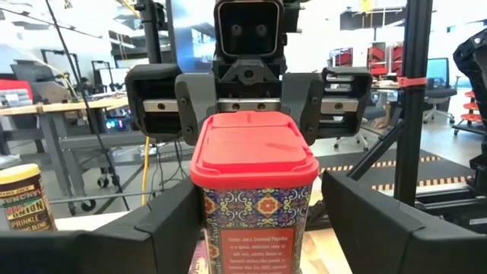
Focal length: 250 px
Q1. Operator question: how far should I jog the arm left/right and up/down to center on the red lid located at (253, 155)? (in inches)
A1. Move 0.3in left and 0.8in up to align with the red lid located at (253, 155).

